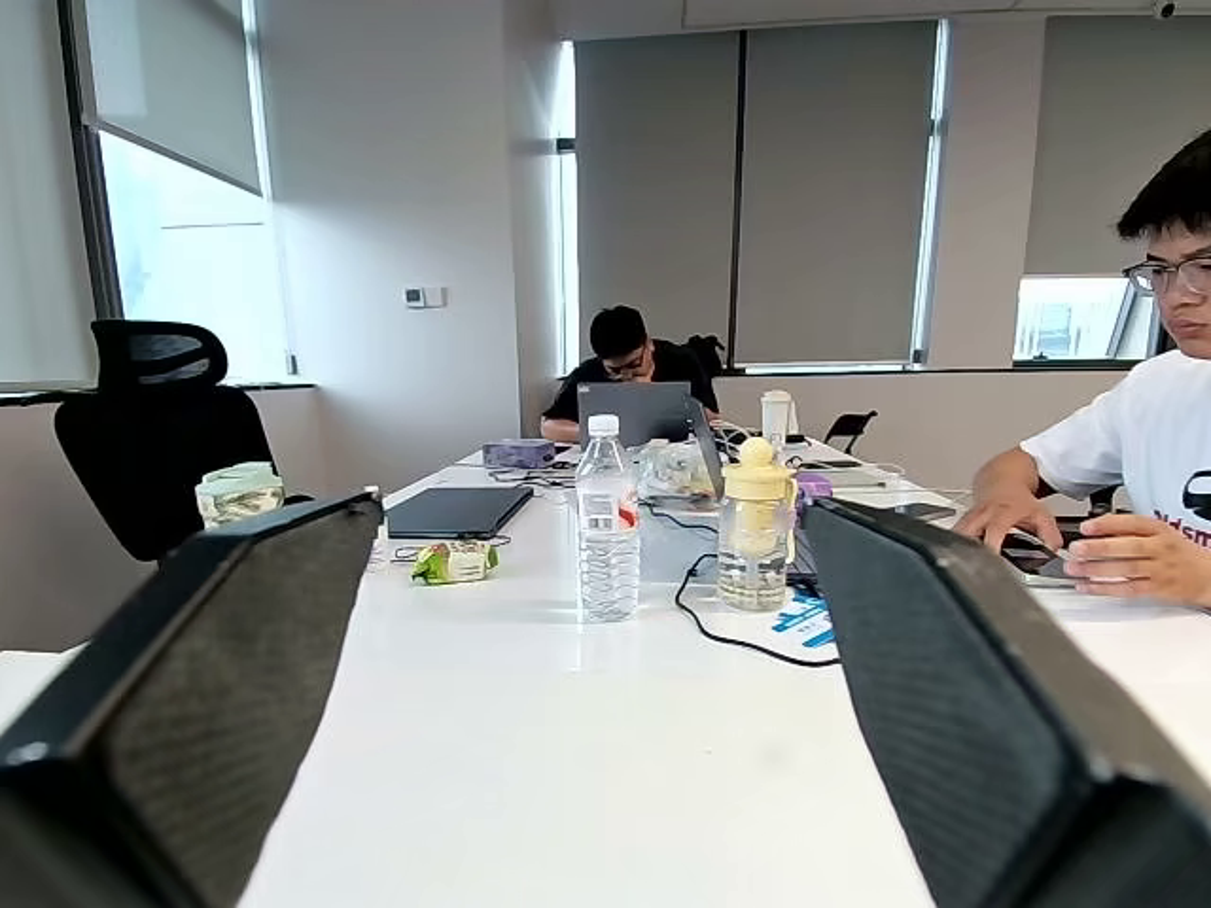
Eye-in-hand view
Q: In the real world, how wide is the yellow cap at (754, 481)? Answer in a sentence.
A: The yellow cap at (754, 481) is approximately 0.072 meters in width.
Q: How far is it from the yellow cap at (754, 481) over to the small green packet at (447, 562)? Answer in a sentence.
A: The small green packet at (447, 562) lies at a distance from the yellow cap at (754, 481) of about 0.406 meters.
